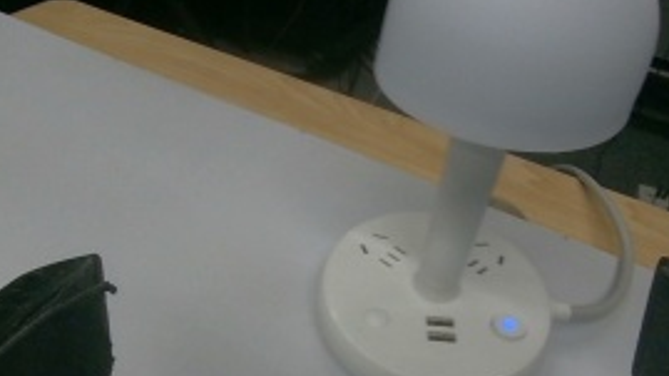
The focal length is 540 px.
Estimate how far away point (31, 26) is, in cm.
51.8
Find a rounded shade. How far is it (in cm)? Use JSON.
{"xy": [523, 26], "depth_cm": 15.1}
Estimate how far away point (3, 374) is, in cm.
6.1
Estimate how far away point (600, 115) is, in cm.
16.4
